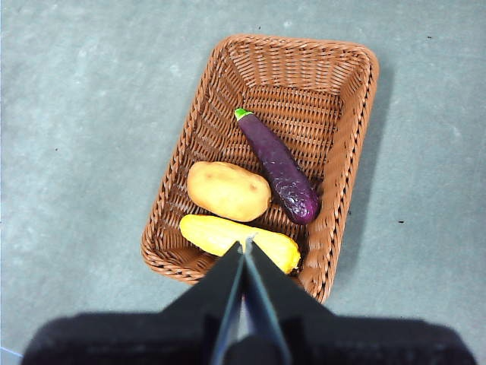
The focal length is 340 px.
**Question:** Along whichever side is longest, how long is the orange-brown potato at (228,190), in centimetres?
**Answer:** Looks like 9.1 centimetres.

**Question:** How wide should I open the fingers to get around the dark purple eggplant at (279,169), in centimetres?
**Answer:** 3.4 centimetres, roughly.

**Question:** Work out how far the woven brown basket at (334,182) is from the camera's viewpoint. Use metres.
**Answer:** Roughly 0.348 metres from the viewpoint.

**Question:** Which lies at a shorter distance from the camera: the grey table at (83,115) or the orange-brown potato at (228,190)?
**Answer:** I'd say the orange-brown potato.

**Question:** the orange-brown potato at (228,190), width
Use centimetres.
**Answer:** Close to 5.5 centimetres.

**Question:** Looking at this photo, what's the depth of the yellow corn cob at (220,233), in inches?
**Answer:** 13.7 inches or so.

